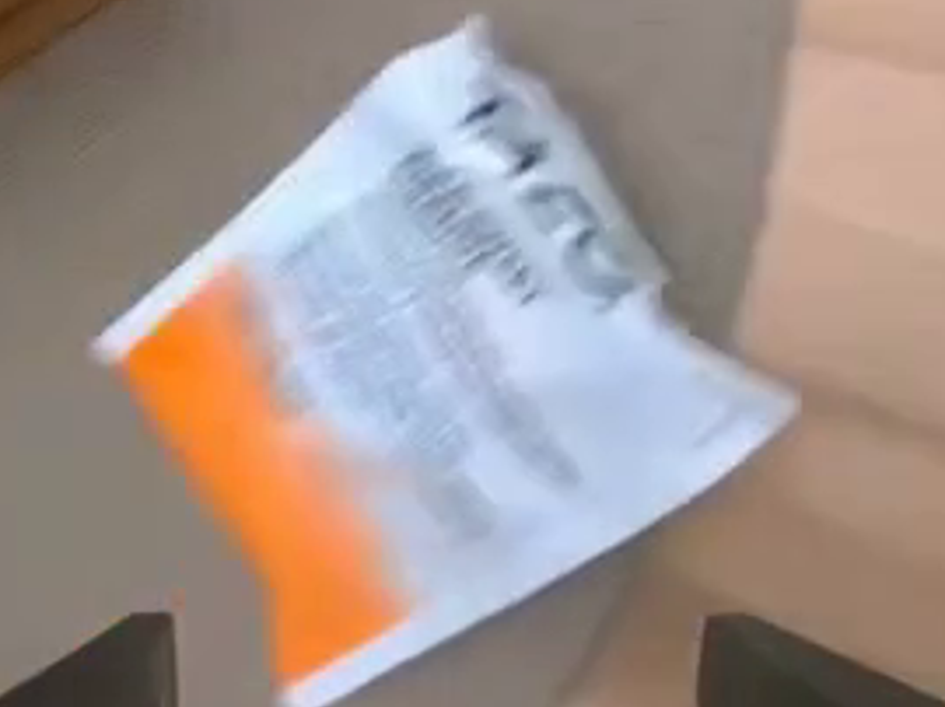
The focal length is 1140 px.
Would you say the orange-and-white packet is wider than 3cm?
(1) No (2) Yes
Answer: (2)
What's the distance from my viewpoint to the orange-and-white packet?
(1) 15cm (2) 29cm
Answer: (1)
